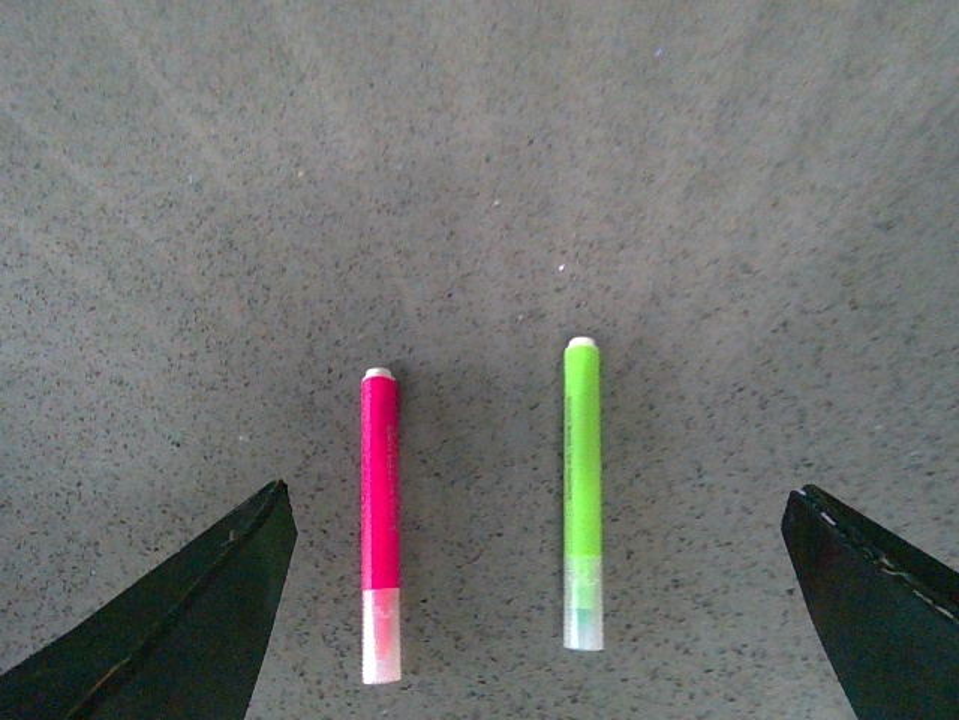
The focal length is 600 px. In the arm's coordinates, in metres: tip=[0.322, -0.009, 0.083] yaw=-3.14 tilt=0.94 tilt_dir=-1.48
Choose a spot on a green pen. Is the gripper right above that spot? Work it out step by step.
Green pen: at (580, 359)
Where the gripper would land: (538, 579)
Gap right in the image ~ 0.021 m
Gap up in the image ~ 0.093 m
Image right, in the arm's axes = (cos(yaw), sin(yaw)) = (cos(-3.14), sin(-3.14)) = (-1.000, -0.002)
Image up, in the arm's axes = (-sin(yaw), cos(yaw)) = (0.002, -1.000)
Move = gap right * image right + gap up * image up = 0.021 * (-1.000, -0.002) + 0.093 * (0.002, -1.000) = (-0.021, -0.093) m
New position = tip + move = (0.322, -0.009) + (-0.021, -0.093) = (0.301, -0.102) m
Length of the move = sqrt((-0.021)**2 + (-0.093)**2) = 0.095 m
Lined up (within 0.02 m)? 0.095 >= 0.02, so no
